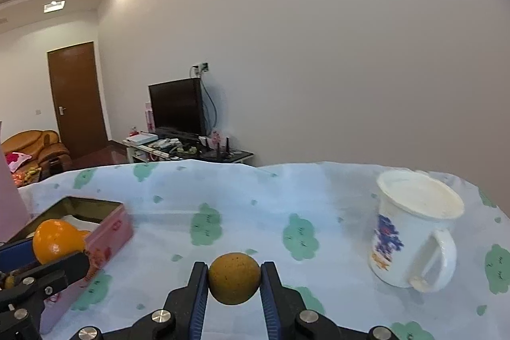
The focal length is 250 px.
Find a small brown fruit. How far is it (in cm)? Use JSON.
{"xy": [234, 277], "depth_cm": 10.9}
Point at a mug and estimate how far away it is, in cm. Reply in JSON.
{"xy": [413, 231], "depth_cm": 16.9}
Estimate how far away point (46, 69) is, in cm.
276.8
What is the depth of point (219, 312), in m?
0.209
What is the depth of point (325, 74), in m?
1.061
